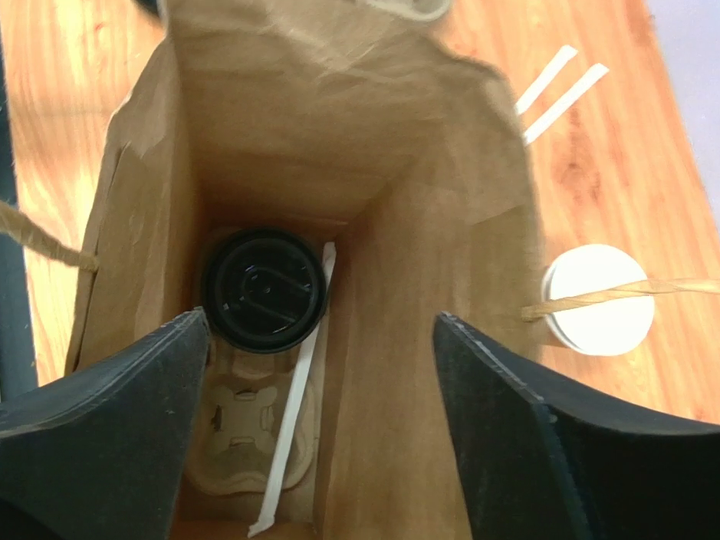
Q1. Which is the more distant of the surface at [590, 231] and the surface at [369, 205]? Answer in a sentence.
A1. That's the surface at [590, 231].

Q2. How far does the camera sit from the straw at [284, 439]? (in centimeters) Tell me briefly.
A2. 40.9 cm, roughly.

Q3. What is the depth separation between the surface at [642, 509] and the surface at [323, 390], the farther of the two? (in centimeters) Answer in a sentence.
A3. The gap is 36.6 cm.

Q4. what depth is the surface at [112, 47] at
(in centimeters) Tell me briefly.
A4. Around 45.7 cm.

